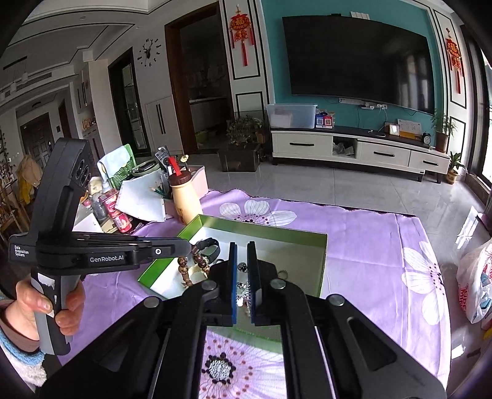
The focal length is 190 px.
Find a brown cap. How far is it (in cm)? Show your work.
Location: (175, 180)
Edge pixels: (168, 181), (191, 174)
Span in pixels = sqrt((191 - 168)**2 + (181 - 174)**2) = 24 px
True span ~ 6.1 cm
Depth = focal length * true span / span in pixels = 190 * 6.1 / 24 = 48.3 cm
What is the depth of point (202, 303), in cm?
7.0
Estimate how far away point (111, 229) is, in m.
0.51
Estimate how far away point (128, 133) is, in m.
3.30
